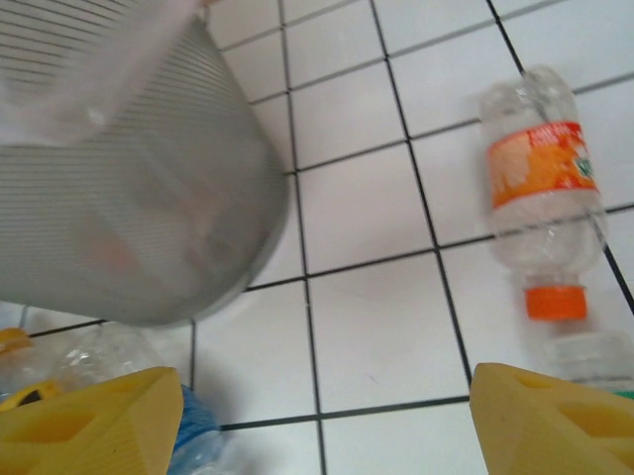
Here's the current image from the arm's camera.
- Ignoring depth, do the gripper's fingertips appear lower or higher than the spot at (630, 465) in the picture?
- Higher
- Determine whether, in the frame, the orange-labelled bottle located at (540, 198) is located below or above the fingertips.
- Above
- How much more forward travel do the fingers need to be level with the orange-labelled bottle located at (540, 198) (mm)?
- Around 146 mm
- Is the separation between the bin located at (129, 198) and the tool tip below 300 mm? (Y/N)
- Y
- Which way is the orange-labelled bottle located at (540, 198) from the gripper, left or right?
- Right
